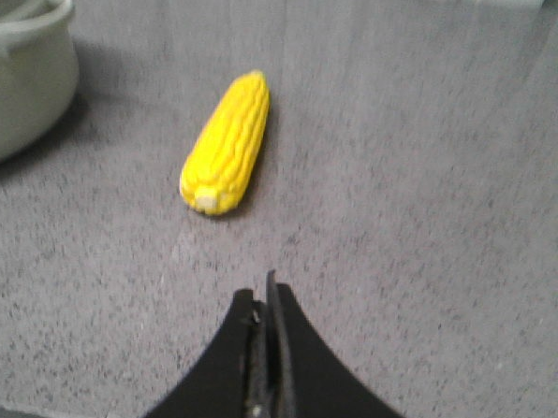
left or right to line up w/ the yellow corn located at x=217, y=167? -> To bring the tool in line with the yellow corn located at x=217, y=167, nudge it left.
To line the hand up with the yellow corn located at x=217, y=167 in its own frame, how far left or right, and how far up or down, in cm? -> The alignment correction needed for the yellow corn located at x=217, y=167 in the end effector's frame is 3.2 cm left and 2.7 cm down.
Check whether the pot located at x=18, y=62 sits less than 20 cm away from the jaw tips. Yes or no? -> no
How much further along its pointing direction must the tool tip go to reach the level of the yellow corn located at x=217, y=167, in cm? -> The along-axis distance from the fingertips to the yellow corn located at x=217, y=167 works out to 22.2 cm.
